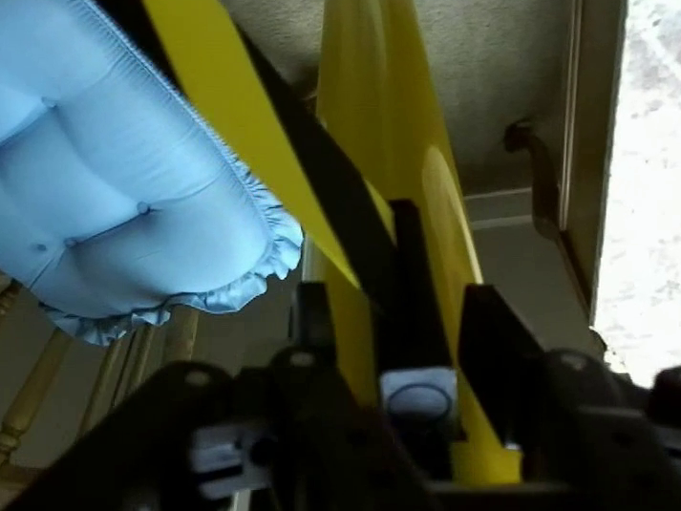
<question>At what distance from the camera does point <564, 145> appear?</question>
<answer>Roughly 89.6 centimetres.</answer>
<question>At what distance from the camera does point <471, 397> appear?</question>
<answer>Roughly 16.6 centimetres.</answer>
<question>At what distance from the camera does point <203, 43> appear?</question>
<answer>Roughly 13.1 centimetres.</answer>
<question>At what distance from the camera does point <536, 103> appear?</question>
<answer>Roughly 121.1 centimetres.</answer>
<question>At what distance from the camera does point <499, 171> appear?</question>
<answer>Roughly 129.7 centimetres.</answer>
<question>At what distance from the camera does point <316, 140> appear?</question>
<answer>Roughly 15.8 centimetres.</answer>
